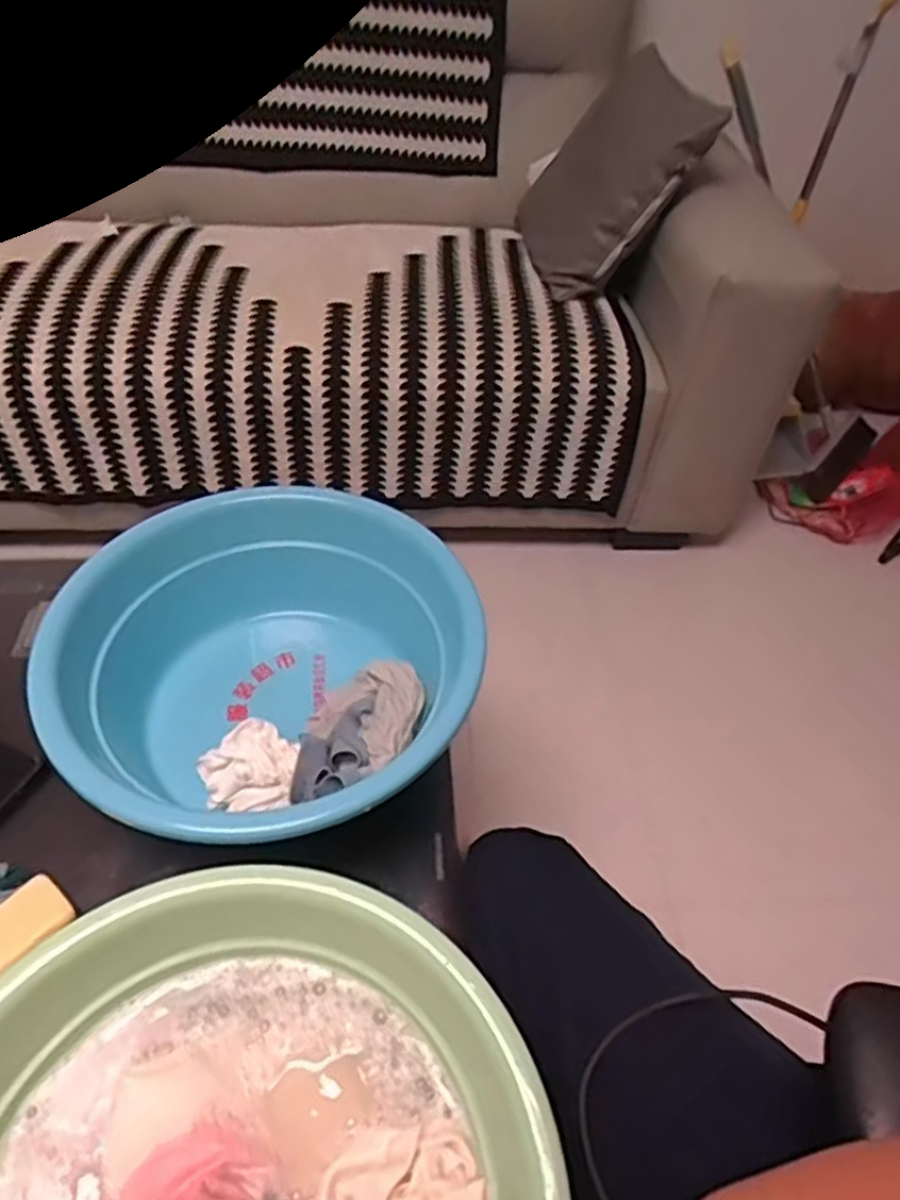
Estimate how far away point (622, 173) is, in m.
1.247
